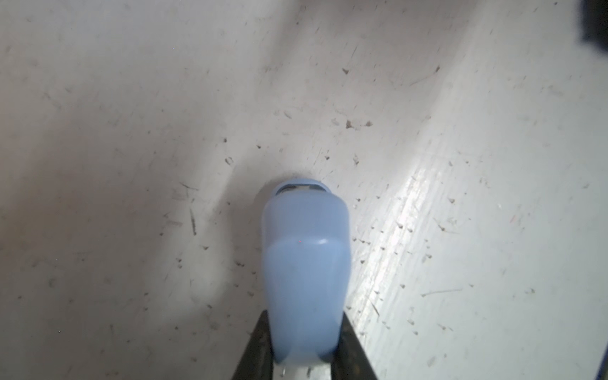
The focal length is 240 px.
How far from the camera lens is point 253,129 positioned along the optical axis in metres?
0.115

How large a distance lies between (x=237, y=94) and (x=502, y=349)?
0.172 meters

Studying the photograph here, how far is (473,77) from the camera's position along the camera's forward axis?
12.2 cm

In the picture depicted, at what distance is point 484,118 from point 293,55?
0.330 feet

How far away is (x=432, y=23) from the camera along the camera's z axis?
121 millimetres

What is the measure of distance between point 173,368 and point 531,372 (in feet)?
0.556

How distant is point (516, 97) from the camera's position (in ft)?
0.401

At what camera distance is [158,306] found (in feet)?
0.363

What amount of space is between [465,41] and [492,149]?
54mm

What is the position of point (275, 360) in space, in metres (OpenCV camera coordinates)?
(-0.009, 0.052, 0.080)

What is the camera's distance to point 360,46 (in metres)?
0.119

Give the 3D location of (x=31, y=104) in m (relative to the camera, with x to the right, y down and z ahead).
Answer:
(-0.128, -0.037, 0.111)

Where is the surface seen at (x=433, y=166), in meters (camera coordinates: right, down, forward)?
(0.064, -0.011, 0.119)

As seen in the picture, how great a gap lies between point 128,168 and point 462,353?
179mm

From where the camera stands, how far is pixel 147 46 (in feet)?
0.374

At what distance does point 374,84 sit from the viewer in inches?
4.68

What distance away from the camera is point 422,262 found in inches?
4.62

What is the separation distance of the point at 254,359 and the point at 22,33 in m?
0.171
